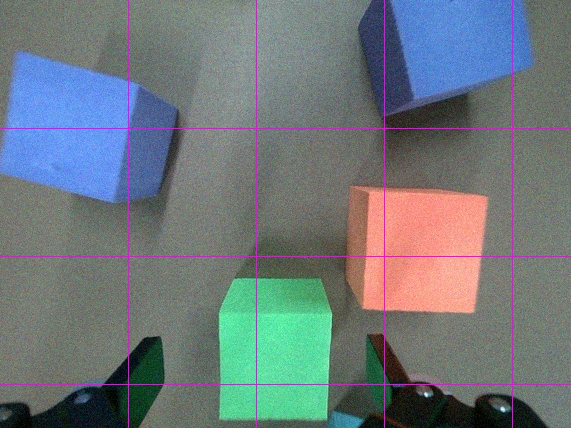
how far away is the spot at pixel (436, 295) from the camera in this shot about 181 millimeters
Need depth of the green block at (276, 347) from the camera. about 182 millimeters
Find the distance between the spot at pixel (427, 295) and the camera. about 181 millimeters
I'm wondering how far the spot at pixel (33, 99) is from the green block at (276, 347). about 174 millimeters
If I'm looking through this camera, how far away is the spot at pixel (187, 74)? about 221 millimeters
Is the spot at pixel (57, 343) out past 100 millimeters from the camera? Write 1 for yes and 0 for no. 1
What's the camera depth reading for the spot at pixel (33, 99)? about 168 millimeters
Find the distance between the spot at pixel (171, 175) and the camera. about 230 millimeters
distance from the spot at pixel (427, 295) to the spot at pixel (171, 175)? about 173 millimeters
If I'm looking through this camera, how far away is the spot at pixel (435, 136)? about 226 millimeters
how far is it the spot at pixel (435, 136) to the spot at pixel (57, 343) about 299 millimeters
